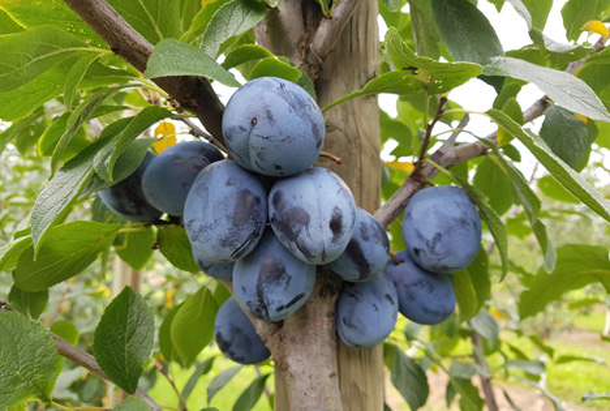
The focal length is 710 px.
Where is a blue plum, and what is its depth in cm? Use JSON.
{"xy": [273, 127], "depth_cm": 30.6}
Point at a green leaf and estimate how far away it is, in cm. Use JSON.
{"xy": [485, 215], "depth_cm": 41.5}
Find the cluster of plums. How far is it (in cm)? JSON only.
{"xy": [297, 226], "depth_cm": 31.4}
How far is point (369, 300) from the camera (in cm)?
38.8
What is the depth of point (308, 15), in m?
0.40
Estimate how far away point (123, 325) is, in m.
0.36
